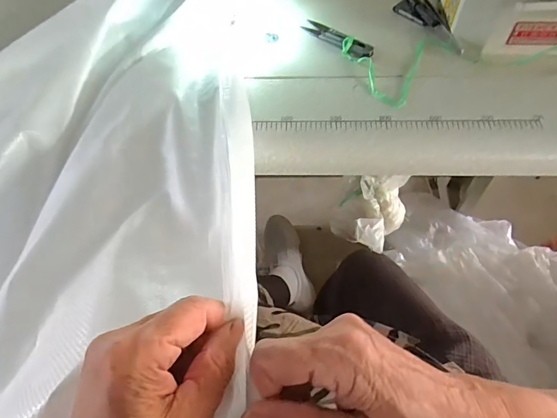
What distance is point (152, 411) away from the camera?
16.7cm

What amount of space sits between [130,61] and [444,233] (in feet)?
2.44

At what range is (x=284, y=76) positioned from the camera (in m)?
0.45

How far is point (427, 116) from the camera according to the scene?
16.00 inches

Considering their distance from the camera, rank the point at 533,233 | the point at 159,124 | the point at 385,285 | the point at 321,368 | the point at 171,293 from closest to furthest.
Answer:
the point at 321,368 → the point at 171,293 → the point at 159,124 → the point at 385,285 → the point at 533,233

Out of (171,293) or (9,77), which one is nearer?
(171,293)

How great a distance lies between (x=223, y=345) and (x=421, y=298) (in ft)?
1.20

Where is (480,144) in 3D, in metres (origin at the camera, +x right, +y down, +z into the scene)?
(0.197, -0.063, 0.393)

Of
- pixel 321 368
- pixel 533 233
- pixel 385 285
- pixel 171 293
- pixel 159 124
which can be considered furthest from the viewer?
pixel 533 233

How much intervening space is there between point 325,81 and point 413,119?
103mm

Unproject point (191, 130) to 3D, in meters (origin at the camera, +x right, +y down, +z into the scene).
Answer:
(-0.079, -0.072, 0.366)

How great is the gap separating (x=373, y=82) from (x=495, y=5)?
139 millimetres

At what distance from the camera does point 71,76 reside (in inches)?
16.38

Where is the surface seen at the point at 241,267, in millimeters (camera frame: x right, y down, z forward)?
(-22, 34, 236)

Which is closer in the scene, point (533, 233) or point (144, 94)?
point (144, 94)

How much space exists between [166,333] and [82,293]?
138 millimetres

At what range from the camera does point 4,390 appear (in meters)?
0.26

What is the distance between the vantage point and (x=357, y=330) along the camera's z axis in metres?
0.19

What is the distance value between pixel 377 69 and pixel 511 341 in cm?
60.0

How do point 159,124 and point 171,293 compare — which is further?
point 159,124

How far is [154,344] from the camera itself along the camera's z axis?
17.5cm

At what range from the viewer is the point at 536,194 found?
1.07 meters

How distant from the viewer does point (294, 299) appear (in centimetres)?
86.7
